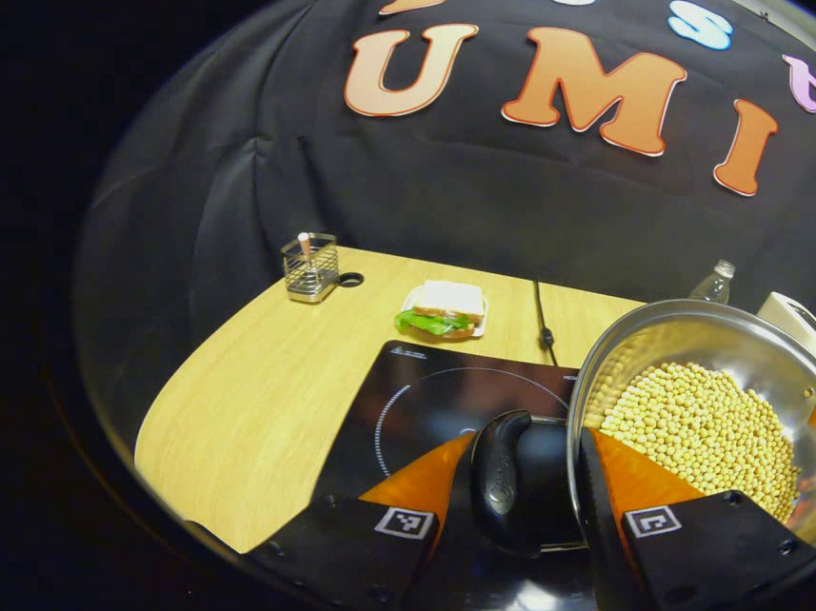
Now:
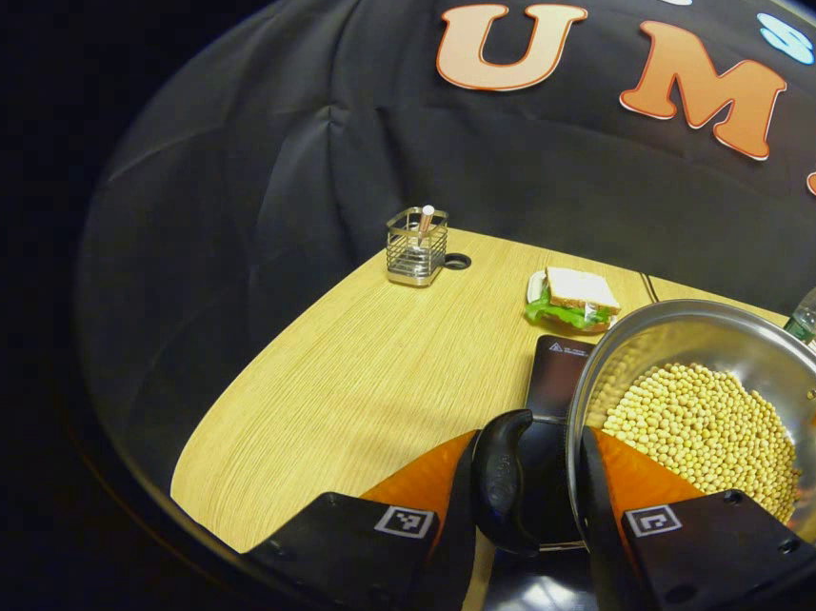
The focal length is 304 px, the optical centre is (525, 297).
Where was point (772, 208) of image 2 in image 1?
[677, 205]
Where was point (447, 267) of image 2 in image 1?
[342, 285]
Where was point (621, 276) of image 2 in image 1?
[510, 285]
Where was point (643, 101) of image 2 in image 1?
[524, 110]
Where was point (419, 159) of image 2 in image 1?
[330, 185]
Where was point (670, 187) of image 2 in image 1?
[558, 193]
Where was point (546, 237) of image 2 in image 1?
[443, 252]
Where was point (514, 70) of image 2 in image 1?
[407, 95]
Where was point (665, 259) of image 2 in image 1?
[559, 266]
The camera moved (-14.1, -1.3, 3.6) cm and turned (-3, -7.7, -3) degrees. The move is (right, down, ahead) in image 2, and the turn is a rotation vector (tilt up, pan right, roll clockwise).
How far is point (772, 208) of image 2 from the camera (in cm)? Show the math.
Match in image 1: (677, 205)
Lens distortion: too large to triangulate
Depth ~ 51.2 cm
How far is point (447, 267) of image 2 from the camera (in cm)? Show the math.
Match in image 1: (342, 285)
Lens distortion: too large to triangulate
Depth ~ 50.8 cm
